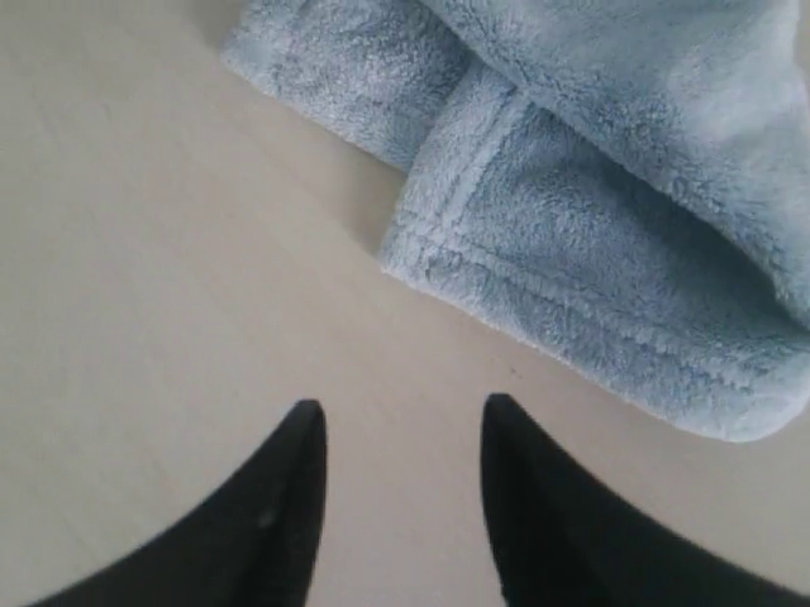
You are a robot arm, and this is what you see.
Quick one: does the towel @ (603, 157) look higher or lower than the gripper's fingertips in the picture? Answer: higher
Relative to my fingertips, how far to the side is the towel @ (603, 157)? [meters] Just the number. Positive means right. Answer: 0.061
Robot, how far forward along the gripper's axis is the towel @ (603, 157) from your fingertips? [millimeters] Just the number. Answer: 84
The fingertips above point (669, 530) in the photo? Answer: yes
